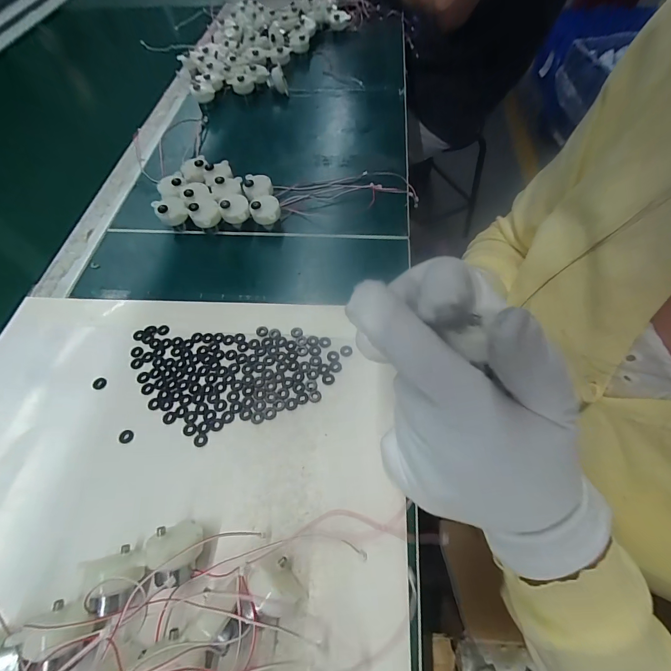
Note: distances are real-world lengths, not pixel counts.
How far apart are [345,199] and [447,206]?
1195 millimetres

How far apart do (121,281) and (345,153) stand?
0.315 meters

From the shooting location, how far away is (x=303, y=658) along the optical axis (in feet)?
0.605

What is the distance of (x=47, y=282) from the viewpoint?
0.351 m

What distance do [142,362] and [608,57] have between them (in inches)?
81.98

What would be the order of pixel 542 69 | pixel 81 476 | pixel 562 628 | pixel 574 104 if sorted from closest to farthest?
pixel 562 628 → pixel 81 476 → pixel 574 104 → pixel 542 69

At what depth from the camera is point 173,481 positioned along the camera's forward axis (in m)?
0.241

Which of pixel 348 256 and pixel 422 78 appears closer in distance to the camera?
pixel 348 256

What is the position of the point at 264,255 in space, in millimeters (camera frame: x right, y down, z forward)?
(-79, -87, 365)

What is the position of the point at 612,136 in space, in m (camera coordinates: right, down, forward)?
(0.170, -0.121, 0.199)

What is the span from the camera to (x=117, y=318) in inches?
12.71

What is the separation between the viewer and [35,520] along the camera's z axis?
0.751ft

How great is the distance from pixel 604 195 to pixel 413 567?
259 mm

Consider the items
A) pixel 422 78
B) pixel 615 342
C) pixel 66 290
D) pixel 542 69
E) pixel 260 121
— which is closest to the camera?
pixel 615 342

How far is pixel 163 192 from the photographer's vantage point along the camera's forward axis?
1.239 feet

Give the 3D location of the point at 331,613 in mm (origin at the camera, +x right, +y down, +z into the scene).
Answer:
(-2, 176, 195)

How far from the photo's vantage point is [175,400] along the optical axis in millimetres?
276

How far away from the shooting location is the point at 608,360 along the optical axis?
0.190 metres

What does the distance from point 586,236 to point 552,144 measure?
1.628 metres

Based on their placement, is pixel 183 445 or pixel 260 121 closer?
pixel 183 445

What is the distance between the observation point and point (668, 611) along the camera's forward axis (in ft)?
0.700

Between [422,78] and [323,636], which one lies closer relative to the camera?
[323,636]

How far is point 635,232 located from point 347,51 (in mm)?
620
